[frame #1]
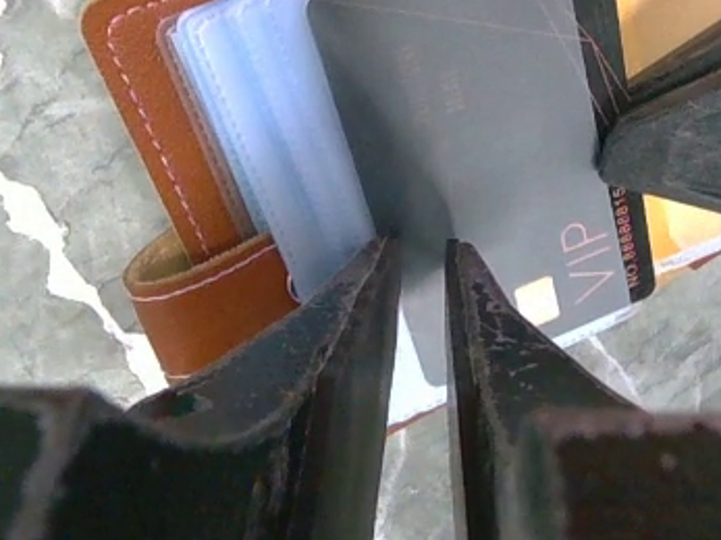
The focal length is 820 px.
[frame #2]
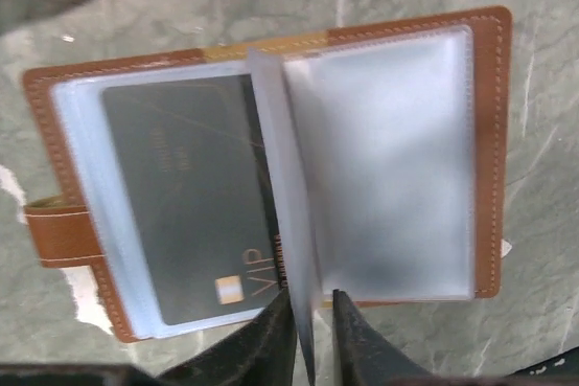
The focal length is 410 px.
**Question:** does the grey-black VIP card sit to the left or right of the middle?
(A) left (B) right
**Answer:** (A)

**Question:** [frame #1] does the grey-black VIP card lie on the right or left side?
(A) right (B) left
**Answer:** (A)

